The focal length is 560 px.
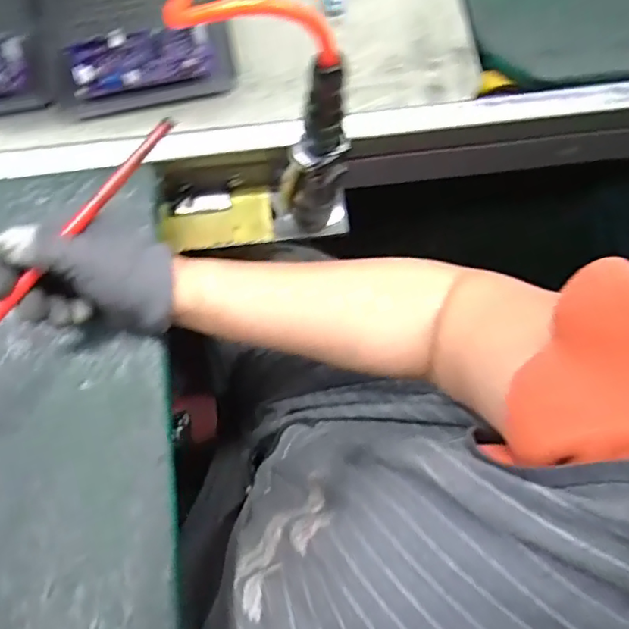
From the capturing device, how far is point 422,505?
27.1 centimetres

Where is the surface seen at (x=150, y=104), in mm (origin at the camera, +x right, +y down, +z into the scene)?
(-136, -175, 435)

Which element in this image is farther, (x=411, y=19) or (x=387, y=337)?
(x=411, y=19)

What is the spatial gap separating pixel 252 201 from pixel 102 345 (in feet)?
0.617

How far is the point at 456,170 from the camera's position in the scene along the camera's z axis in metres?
0.550

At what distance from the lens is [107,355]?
0.396 metres

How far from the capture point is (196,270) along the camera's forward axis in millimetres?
367

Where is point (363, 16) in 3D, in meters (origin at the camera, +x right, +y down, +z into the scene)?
(0.042, -0.258, 0.466)

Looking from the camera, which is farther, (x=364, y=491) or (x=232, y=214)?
(x=232, y=214)

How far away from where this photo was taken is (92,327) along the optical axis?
15.43 inches

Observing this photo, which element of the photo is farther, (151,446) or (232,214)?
(232,214)

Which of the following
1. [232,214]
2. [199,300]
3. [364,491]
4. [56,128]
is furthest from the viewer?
[232,214]

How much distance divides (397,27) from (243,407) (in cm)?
42.2

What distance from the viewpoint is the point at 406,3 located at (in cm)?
46.8

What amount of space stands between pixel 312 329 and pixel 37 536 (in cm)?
23.2

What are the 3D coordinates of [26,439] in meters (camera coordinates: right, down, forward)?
(-0.203, 0.088, 0.383)

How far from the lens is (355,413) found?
464 mm

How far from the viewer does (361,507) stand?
31.4cm

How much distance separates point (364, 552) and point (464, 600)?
6.4cm

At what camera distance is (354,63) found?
46.5cm

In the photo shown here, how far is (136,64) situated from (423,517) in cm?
37.3

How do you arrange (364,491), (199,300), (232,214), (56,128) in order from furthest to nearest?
(232,214), (56,128), (199,300), (364,491)

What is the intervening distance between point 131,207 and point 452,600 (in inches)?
12.69
